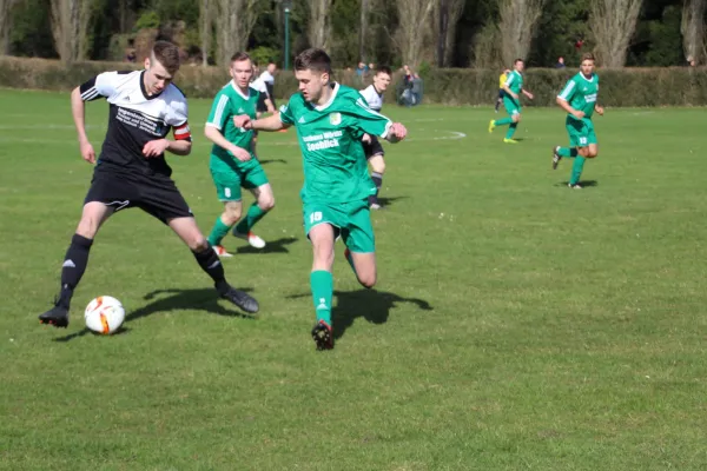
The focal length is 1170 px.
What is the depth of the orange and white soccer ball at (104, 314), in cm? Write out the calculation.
Endpoints: (84, 314), (125, 314)
Real size ≈ 30.5 cm
Size in the image = 125 − 84 = 41 px
Distance from the camera = focal length × real size / size in the image = 1170 × 30.5 / 41 = 870.4 cm
